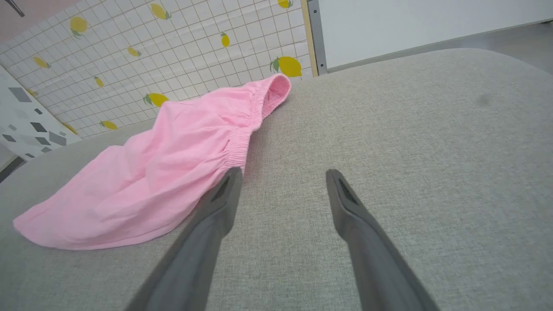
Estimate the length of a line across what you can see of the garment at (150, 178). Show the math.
Actual span ≈ 33.5 cm
Opposite edges: (62, 248), (284, 75)
Span in the image = √((284 − 62)² + (248 − 75)²) = 281 px
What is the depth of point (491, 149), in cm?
17.6
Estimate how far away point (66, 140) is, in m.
1.10
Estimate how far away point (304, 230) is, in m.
0.17
